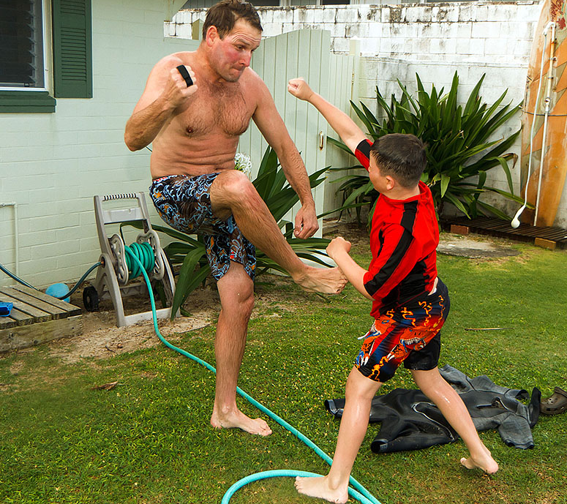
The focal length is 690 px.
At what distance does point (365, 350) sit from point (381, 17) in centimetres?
807

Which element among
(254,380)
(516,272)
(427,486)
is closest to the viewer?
(427,486)

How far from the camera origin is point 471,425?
278 centimetres

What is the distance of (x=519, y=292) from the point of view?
5.68 m

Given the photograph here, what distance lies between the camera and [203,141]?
315 cm

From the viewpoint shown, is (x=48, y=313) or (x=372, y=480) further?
(x=48, y=313)

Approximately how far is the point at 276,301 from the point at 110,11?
103 inches

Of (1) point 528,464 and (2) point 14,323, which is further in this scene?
(2) point 14,323

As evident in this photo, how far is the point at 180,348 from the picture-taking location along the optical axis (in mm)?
4244

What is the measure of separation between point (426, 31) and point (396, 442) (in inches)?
288

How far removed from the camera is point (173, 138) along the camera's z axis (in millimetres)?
3115

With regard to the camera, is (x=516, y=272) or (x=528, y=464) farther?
(x=516, y=272)

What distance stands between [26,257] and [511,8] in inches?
252

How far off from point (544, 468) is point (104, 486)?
5.99 feet

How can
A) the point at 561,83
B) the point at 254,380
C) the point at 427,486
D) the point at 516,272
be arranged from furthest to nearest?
the point at 561,83 → the point at 516,272 → the point at 254,380 → the point at 427,486

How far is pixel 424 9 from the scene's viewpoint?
9.10 metres

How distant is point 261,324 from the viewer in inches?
188

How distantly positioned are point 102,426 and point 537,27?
22.4 feet

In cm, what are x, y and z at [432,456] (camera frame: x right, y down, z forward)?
(65, 89, 302)

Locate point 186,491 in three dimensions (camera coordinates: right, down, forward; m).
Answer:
(-0.38, 0.93, 2.71)

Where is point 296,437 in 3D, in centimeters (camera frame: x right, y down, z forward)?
(6, 84, 314)

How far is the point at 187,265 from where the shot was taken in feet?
15.6

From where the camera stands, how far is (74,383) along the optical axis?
3730 millimetres
